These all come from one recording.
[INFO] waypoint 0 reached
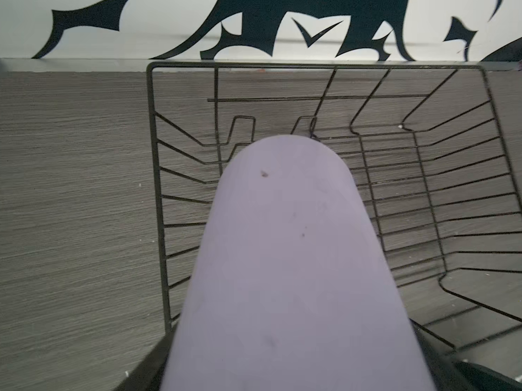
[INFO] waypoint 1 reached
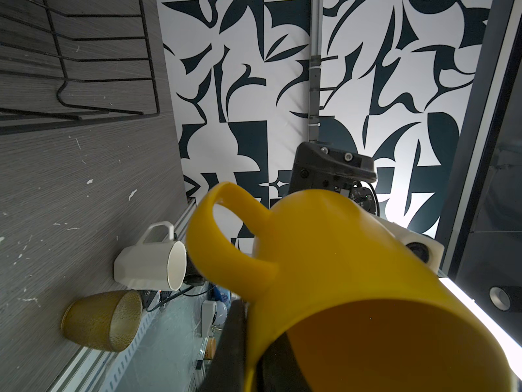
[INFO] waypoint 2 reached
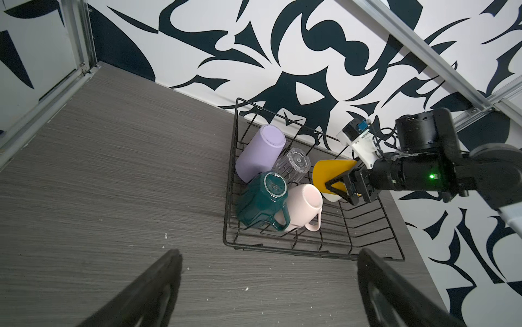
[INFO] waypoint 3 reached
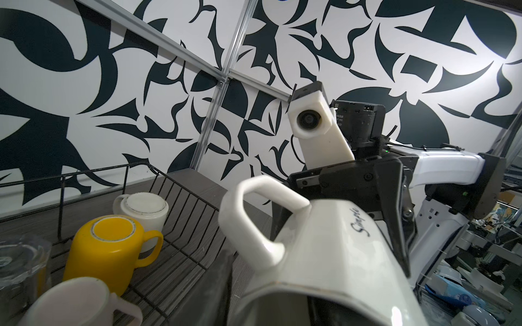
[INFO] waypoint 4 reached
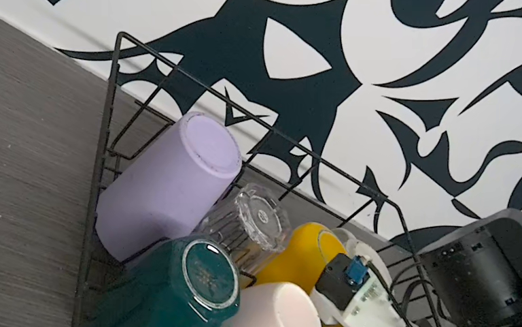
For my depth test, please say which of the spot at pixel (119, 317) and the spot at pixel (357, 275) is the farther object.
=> spot at pixel (357, 275)
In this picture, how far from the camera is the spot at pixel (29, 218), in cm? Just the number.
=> 37.7
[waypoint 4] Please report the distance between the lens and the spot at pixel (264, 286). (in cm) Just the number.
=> 36.7
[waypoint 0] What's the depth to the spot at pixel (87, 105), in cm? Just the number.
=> 34.7
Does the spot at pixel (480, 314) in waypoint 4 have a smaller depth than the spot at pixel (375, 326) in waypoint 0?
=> no
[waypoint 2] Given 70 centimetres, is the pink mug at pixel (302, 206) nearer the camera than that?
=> yes
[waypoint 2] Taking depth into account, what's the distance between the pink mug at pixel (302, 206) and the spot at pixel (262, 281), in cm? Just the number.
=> 16.2
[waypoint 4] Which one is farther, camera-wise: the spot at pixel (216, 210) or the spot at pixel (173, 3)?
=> spot at pixel (173, 3)
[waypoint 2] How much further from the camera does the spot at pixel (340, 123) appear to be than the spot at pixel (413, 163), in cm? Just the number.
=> 41.7
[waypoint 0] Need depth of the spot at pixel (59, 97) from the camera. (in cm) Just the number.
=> 34.5
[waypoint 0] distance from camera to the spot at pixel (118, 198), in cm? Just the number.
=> 33.4
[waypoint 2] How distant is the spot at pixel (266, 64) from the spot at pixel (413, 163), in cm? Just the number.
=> 42.7
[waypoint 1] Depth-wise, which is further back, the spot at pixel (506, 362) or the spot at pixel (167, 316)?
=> spot at pixel (167, 316)
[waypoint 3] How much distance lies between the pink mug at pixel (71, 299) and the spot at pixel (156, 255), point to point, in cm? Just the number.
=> 16.4
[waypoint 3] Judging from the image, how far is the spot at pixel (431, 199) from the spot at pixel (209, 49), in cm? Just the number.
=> 79.7
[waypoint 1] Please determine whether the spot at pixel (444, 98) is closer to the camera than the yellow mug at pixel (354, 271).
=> no
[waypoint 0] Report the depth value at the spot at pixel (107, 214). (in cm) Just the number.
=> 33.0
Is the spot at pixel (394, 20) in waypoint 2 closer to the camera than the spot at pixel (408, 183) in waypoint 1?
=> yes
